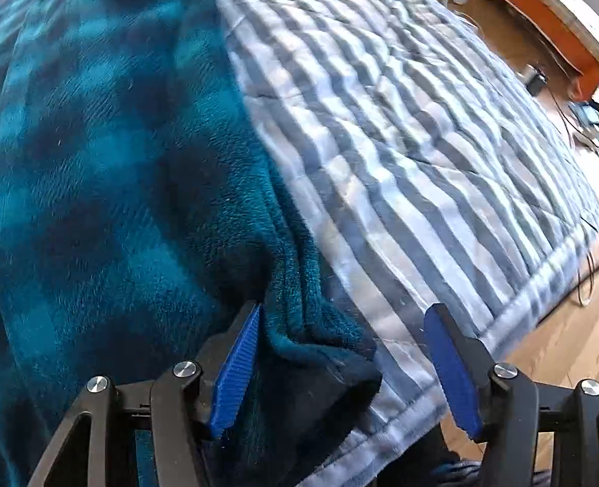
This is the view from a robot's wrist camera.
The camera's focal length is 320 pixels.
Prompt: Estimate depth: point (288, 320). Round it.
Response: 12 centimeters

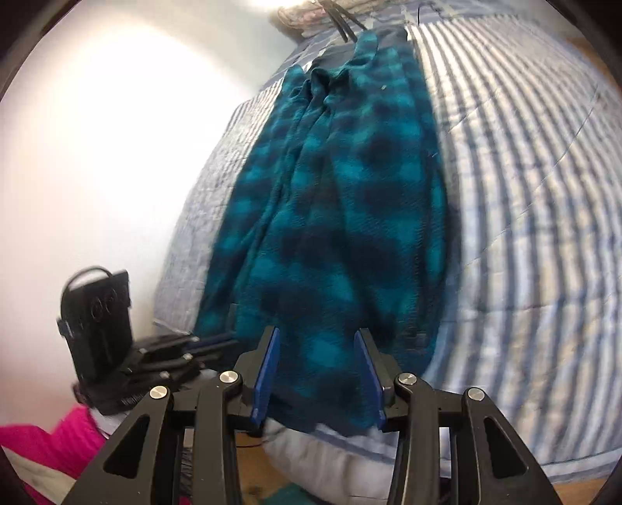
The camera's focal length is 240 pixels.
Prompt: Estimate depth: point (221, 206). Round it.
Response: 43 centimeters

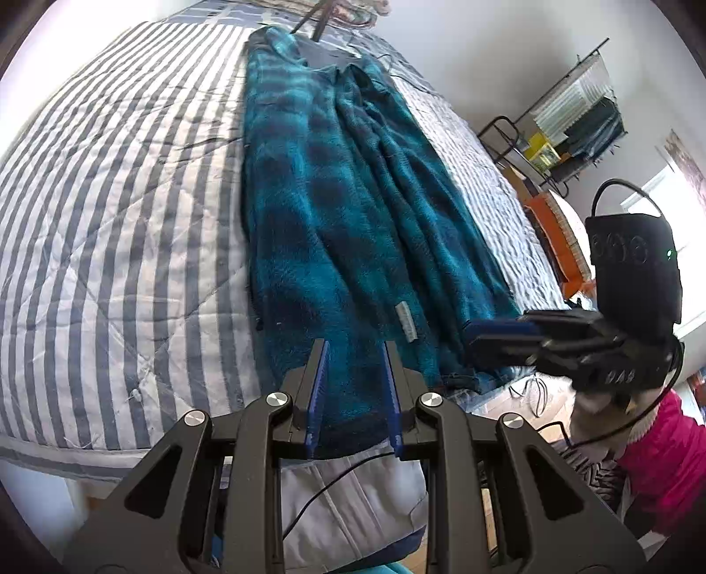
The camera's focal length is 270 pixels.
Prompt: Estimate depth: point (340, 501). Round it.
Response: 31 centimeters

